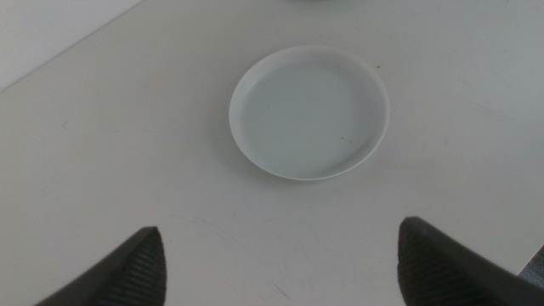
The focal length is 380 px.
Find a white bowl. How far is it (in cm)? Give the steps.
Pixel: (308, 111)
Opposite edges: (229, 113), (388, 113)
Size in pixels = 388 - 229 = 159 px
Real size ≈ 19.0 cm
Distance from the camera = focal length × real size / size in pixels = 380 × 19.0 / 159 = 45.4 cm
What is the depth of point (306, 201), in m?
0.42
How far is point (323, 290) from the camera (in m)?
0.38
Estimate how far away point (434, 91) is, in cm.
47.7
